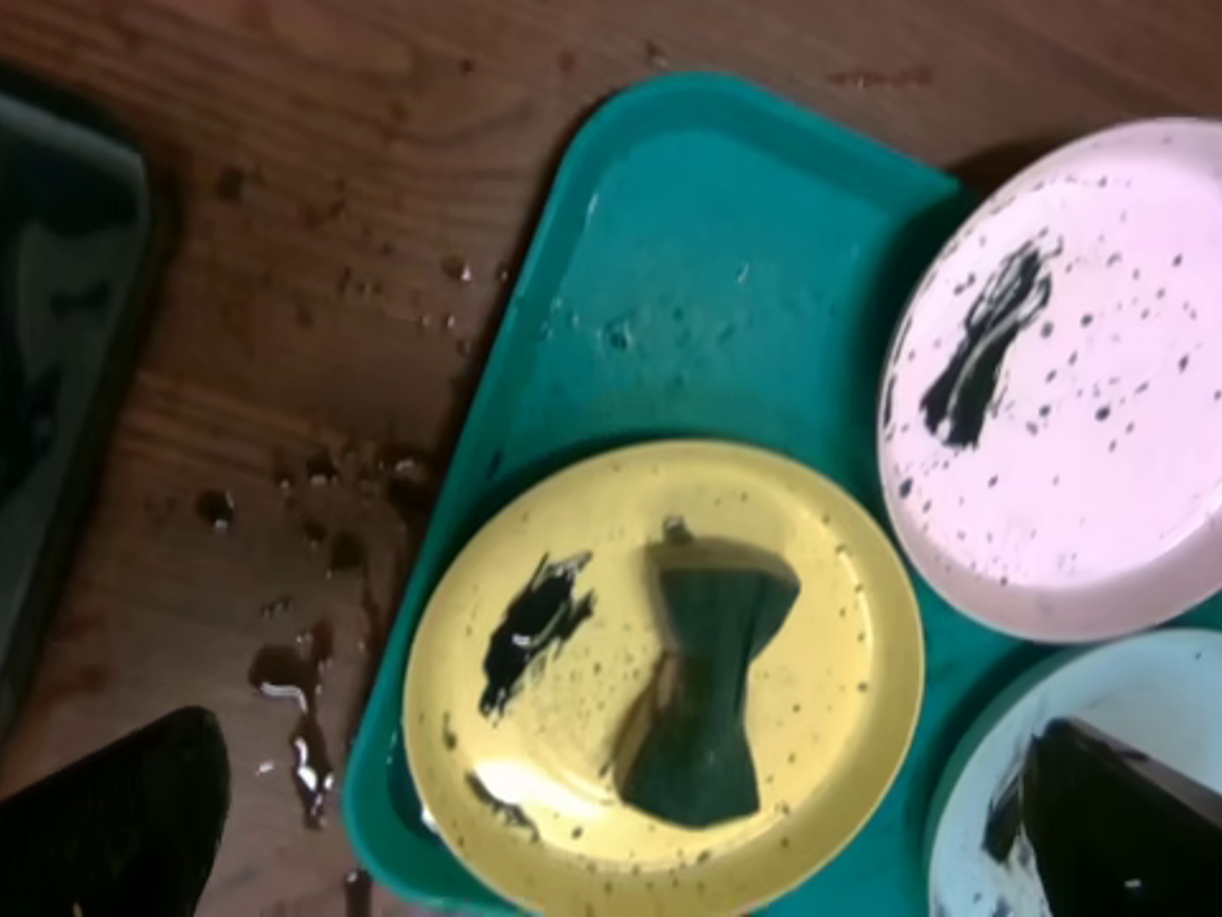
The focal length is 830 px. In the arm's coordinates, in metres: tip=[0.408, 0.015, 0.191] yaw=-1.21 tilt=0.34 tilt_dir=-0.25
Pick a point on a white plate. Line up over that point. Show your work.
White plate: at (1080, 513)
Going straight down, the gripper lands at: (513, 459)
Offset right in the picture ≈ 0.216 m
Offset up in the picture ≈ -0.024 m
Picture right, in the arm's axes = (cos(yaw), sin(yaw)) = (cos(-1.21), sin(-1.21)) = (0.353, -0.936)
Picture up, in the arm's axes = (-sin(yaw), cos(yaw)) = (0.936, 0.353)
Move = offset right × picture right + offset up × picture up = 0.216 × (0.353, -0.936) + (-0.024) × (0.936, 0.353) = (0.054, -0.211) m
New position = tip + move = (0.408, 0.015) + (0.054, -0.211) = (0.462, -0.196) m
Distance to move = √(0.054² + (-0.211)²) = 0.218 m
Lined up before moving (within 0.02 m)? 0.218 ≥ 0.02, so no
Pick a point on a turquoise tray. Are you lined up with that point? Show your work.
Turquoise tray: at (742, 230)
Going straight down, the gripper lands at: (513, 459)
Offset right in the picture ≈ 0.077 m
Offset up in the picture ≈ 0.078 m
Picture right, in the arm's axes = (cos(yaw), sin(yaw)) = (cos(-1.21), sin(-1.21)) = (0.353, -0.936)
Picture up, in the arm's axes = (-sin(yaw), cos(yaw)) = (0.936, 0.353)
Move = offset right × picture right + offset up × picture up = 0.077 × (0.353, -0.936) + 0.078 × (0.936, 0.353) = (0.100, -0.045) m
New position = tip + move = (0.408, 0.015) + (0.100, -0.045) = (0.508, -0.030) m
Distance to move = √(0.100² + (-0.045)²) = 0.110 m
Lined up (within 0.02 m)? 0.110 ≥ 0.02, so no
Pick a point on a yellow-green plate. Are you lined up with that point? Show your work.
Yellow-green plate: at (571, 854)
Going straight down, the gripper lands at: (513, 459)
Offset right in the picture ≈ 0.021 m
Offset up in the picture ≈ -0.155 m
Picture right, in the arm's axes = (cos(yaw), sin(yaw)) = (cos(-1.21), sin(-1.21)) = (0.353, -0.936)
Picture up, in the arm's axes = (-sin(yaw), cos(yaw)) = (0.936, 0.353)
Move = offset right × picture right + offset up × picture up = 0.021 × (0.353, -0.936) + (-0.155) × (0.936, 0.353) = (-0.138, -0.074) m
New position = tip + move = (0.408, 0.015) + (-0.138, -0.074) = (0.270, -0.059) m
Distance to move = √((-0.138)² + (-0.074)²) = 0.157 m
Lined up (within 0.02 m)? 0.157 ≥ 0.02, so no
